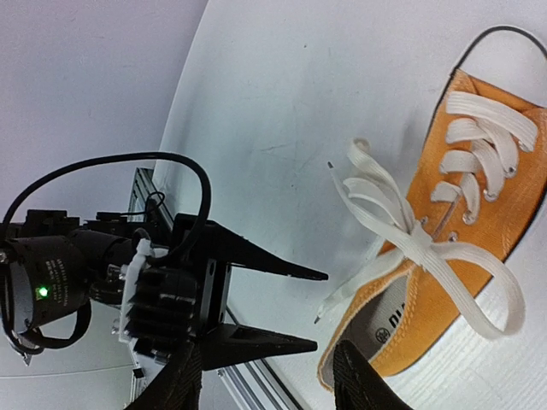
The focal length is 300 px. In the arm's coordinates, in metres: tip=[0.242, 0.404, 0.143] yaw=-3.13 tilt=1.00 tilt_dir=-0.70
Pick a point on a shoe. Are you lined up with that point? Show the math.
Shoe: at (472, 202)
Spot straight below the gripper: (423, 291)
Gap right in the image ≈ 0.049 m
Gap up in the image ≈ 0.054 m
Image right, in the arm's axes = (cos(yaw), sin(yaw)) = (cos(-3.13), sin(-3.13)) = (-1.000, -0.012)
Image up, in the arm's axes = (-sin(yaw), cos(yaw)) = (0.012, -1.000)
Move = gap right × image right + gap up × image up = 0.049 × (-1.000, -0.012) + 0.054 × (0.012, -1.000) = (-0.048, -0.055) m
Target = tip + move = (0.242, 0.404) + (-0.048, -0.055) = (0.194, 0.349) m
Length of the move = √((-0.048)² + (-0.055)²) = 0.073 m
Lined up (within 0.02 m)? 0.073 ≥ 0.02, so no
